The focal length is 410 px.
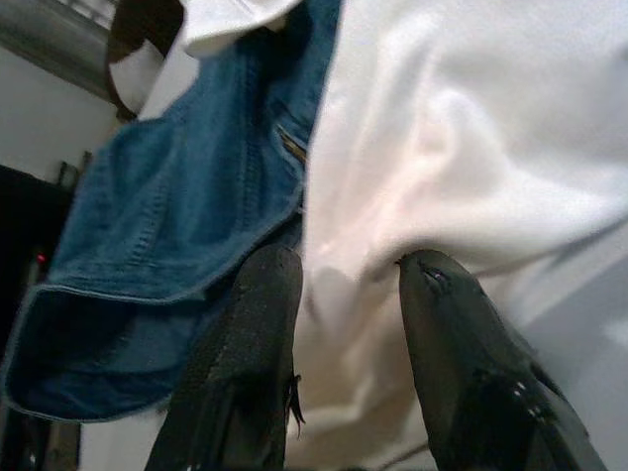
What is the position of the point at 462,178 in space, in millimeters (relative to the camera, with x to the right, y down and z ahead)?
(34, -13, 92)

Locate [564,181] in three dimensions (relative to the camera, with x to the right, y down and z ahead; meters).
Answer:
(0.054, -0.012, 0.086)

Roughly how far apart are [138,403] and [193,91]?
0.805ft

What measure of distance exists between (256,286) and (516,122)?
66mm

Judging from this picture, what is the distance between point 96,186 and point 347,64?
0.264 metres

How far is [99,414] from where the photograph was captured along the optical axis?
0.245 meters

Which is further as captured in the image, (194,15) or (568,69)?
(194,15)

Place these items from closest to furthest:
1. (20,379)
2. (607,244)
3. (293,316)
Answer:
(293,316), (607,244), (20,379)

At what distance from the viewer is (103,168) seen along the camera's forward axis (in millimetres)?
324

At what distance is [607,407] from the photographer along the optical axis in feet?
0.306

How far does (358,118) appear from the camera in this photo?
118 millimetres

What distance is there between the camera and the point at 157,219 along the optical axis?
268 millimetres

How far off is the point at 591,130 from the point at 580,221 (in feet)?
0.063

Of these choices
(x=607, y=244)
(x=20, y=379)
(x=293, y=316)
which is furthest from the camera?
(x=20, y=379)

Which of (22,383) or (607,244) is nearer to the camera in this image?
(607,244)

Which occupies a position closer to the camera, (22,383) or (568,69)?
(568,69)

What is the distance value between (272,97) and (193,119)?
80 millimetres

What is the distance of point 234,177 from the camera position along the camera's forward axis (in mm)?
238

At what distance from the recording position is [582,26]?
0.075 meters

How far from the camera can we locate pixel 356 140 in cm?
11.8

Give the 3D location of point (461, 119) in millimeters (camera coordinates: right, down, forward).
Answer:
(34, -27, 93)

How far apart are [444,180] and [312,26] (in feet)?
0.516

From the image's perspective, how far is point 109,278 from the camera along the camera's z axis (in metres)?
0.220
